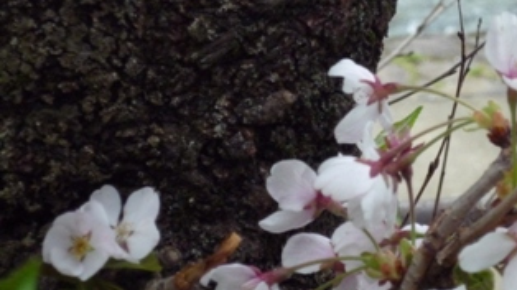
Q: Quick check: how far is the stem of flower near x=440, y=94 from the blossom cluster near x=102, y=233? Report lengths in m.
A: 0.114 metres
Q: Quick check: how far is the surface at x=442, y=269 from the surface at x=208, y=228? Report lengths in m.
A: 0.154 metres
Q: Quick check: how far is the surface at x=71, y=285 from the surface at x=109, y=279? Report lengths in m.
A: 0.013 metres
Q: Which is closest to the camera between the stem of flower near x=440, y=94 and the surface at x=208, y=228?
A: the stem of flower near x=440, y=94
